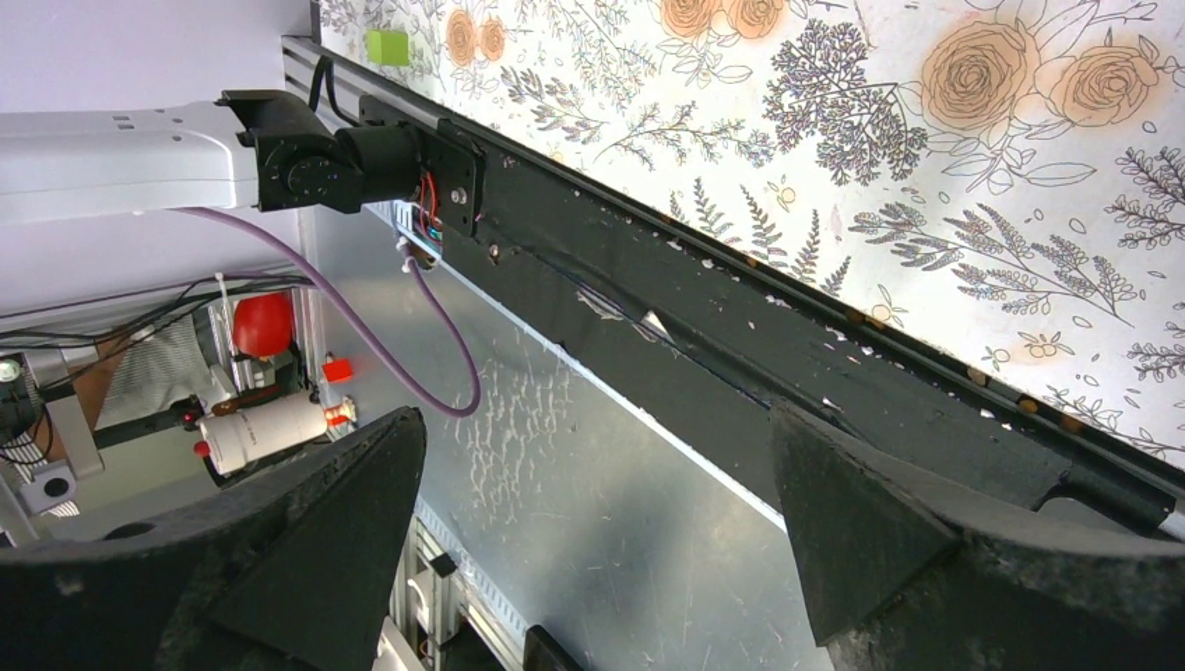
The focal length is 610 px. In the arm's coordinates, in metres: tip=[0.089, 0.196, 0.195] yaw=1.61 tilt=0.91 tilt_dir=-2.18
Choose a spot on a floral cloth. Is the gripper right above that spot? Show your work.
Floral cloth: at (920, 147)
Spot straight below the gripper: (902, 270)
Offset right in the image ~ -0.002 m
Offset up in the image ~ 0.053 m
Image right, in the arm's axes = (cos(yaw), sin(yaw)) = (cos(1.61), sin(1.61)) = (-0.039, 0.999)
Image up, in the arm's axes = (-sin(yaw), cos(yaw)) = (-0.999, -0.039)
Move = offset right * image right + offset up * image up = -0.002 * (-0.039, 0.999) + 0.053 * (-0.999, -0.039) = (-0.053, -0.004) m
New position = tip + move = (0.089, 0.196) + (-0.053, -0.004) = (0.036, 0.192) m
Distance to move = sqrt((-0.053)**2 + (-0.004)**2) = 0.053 m
Lined up (within 0.02 m)? 0.053 >= 0.02, so no
